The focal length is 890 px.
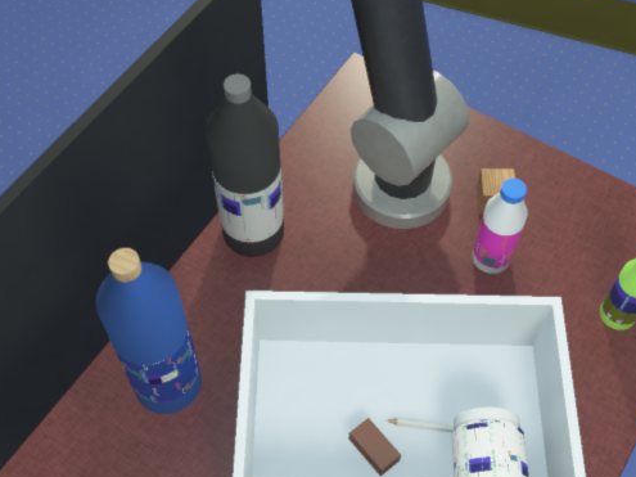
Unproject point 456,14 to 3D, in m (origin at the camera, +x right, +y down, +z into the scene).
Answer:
(0.415, -0.668, 2.677)

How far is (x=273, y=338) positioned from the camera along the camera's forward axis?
1.175 meters

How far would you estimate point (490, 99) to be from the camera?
8.219 ft

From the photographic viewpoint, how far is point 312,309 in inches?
43.27

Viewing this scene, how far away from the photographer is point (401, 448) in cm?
110.4

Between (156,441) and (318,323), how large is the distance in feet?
0.818

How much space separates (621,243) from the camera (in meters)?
1.262

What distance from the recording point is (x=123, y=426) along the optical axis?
1.120 m

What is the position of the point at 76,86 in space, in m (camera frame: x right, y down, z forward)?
(-0.686, -0.431, 2.528)

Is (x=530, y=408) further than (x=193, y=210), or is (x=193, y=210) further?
(x=193, y=210)

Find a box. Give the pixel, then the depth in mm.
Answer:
[374,446], 1080 mm

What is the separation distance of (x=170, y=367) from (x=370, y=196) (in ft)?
1.312

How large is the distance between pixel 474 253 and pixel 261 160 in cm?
34.8

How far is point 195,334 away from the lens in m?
1.186

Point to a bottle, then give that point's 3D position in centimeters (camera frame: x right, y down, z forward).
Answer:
(500, 228), at (23.2, -1.3, 114.0)

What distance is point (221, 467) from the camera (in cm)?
109.3

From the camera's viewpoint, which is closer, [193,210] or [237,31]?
[237,31]

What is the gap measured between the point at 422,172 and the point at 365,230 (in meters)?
0.122

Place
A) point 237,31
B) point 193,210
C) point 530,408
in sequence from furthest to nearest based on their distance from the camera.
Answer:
point 193,210 > point 237,31 > point 530,408
